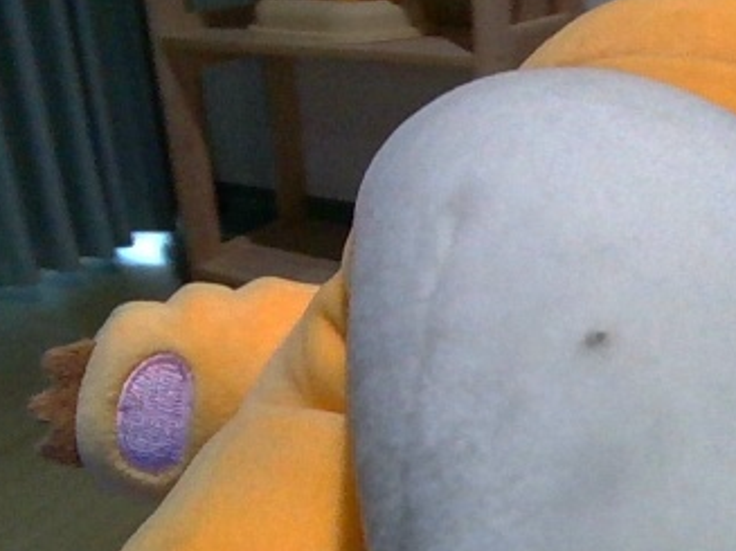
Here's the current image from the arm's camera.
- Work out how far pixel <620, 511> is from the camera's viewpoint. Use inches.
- 2.5in
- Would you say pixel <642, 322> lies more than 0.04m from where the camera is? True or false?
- True
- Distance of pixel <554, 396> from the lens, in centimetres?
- 6.5cm
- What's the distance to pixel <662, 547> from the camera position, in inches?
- 2.4in
